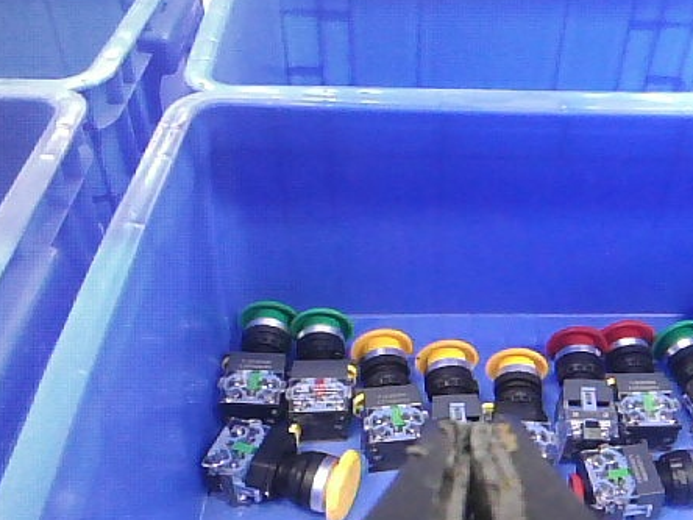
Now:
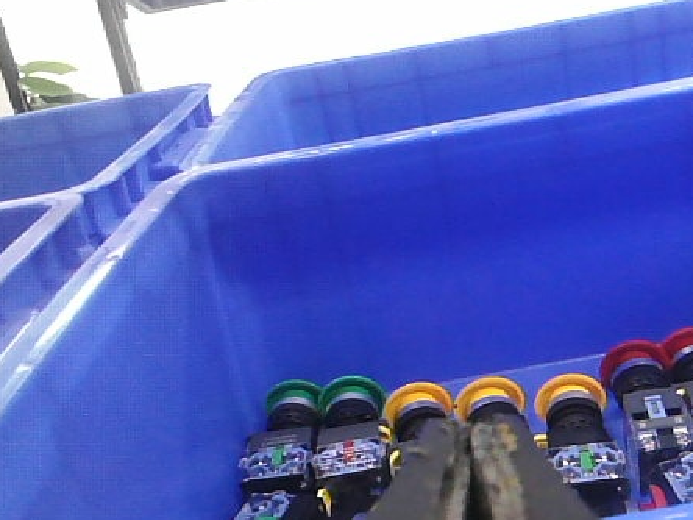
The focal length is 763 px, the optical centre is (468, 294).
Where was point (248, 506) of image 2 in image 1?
[228, 430]
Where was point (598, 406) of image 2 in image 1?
[540, 380]
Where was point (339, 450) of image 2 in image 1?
[311, 386]
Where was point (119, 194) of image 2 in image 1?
[113, 82]
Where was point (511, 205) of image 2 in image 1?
[501, 182]
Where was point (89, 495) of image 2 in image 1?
[120, 464]
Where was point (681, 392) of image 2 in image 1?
[611, 382]
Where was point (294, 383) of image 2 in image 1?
[271, 304]
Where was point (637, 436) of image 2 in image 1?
[568, 421]
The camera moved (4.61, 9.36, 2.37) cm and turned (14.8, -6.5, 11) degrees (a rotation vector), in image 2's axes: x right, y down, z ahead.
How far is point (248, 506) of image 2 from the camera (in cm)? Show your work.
Match in image 1: (228, 430)
Lens distortion: small
Without the rotation = (228, 430) rotated by (-14.8, 6.5, -11) degrees = (354, 680)
Parallax in y = 680 - 506 = 174 px
Pixels from centre = 680 - 294 = 386 px
Depth = (focal length * move down - pixels from centre * move ahead) / parallax = (763 * 9.36 - 386 * 2.37) / 174 = (7141.68 - 914.82) / 174 = 6226.86 / 174 = 35.8 cm
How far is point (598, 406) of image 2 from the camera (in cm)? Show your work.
Match in image 1: (540, 380)
Lens distortion: small
Without the rotation = (540, 380) rotated by (-14.8, 6.5, -11) degrees = (673, 567)
Parallax in y = 567 - 406 = 161 px
Pixels from centre = 567 - 294 = 273 px
Depth = (focal length * move down - pixels from centre * move ahead) / parallax = (763 * 9.36 - 273 * 2.37) / 161 = (7141.68 - 647.01) / 161 = 6494.67 / 161 = 40.3 cm
